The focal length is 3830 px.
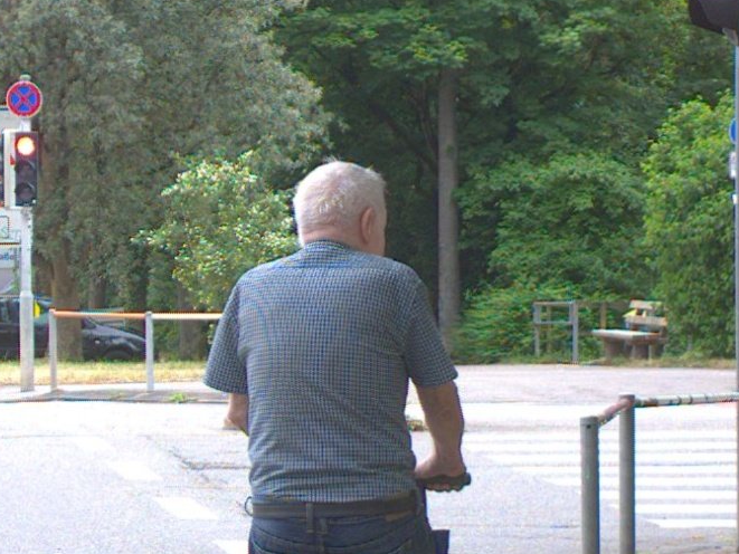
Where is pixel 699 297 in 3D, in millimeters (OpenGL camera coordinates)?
(4347, -268, -50793)

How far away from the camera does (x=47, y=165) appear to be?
54.2 meters

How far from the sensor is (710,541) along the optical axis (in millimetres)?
22469

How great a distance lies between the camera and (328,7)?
177ft

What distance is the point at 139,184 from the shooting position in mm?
53537

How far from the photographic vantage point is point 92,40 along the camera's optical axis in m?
52.7

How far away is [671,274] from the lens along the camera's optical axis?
61343 millimetres

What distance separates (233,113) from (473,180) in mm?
10620

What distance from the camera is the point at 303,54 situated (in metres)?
54.3

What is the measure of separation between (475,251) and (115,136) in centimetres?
1110

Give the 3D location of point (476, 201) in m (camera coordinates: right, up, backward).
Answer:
(1.79, 1.25, -63.88)

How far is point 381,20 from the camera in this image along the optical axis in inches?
2433

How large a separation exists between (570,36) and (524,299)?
4.54 meters

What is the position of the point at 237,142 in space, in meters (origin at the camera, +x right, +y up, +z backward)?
(-1.86, 1.89, -53.96)

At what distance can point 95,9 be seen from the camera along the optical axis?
5140 centimetres
